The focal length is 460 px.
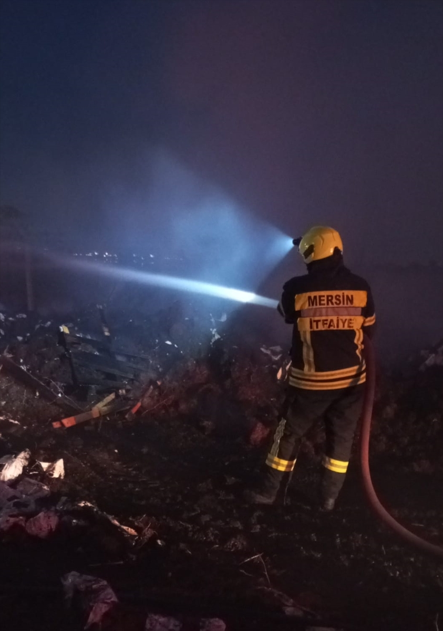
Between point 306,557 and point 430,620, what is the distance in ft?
2.41

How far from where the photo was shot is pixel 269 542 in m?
2.93

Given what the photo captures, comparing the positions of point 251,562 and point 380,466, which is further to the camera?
point 380,466

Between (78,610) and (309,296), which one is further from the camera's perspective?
(309,296)

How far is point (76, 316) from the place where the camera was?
6.18m

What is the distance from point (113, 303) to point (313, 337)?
13.2ft

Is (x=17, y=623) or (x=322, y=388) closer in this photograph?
(x=17, y=623)

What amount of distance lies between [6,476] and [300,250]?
2.67m

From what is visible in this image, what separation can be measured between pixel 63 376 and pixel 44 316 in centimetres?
130

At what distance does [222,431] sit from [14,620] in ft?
9.08

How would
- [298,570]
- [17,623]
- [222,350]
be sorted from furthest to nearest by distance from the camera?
[222,350], [298,570], [17,623]

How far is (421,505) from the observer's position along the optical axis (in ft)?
11.2

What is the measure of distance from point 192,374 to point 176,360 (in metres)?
0.29

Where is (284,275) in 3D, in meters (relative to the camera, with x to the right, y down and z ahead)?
(0.90, -0.57, 6.54)

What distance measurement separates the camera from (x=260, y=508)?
10.9 feet

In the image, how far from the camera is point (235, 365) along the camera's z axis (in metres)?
5.36

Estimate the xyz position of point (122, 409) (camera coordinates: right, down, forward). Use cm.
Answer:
(-109, 103, 504)

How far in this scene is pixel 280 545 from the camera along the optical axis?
2.92m

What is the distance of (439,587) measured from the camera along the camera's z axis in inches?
102

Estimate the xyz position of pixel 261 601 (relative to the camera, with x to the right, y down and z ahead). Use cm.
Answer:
(21, 149, 239)

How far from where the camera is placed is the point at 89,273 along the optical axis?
23.0 feet

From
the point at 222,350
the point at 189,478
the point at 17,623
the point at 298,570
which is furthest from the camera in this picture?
the point at 222,350

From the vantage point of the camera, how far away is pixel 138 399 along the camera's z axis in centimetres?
521
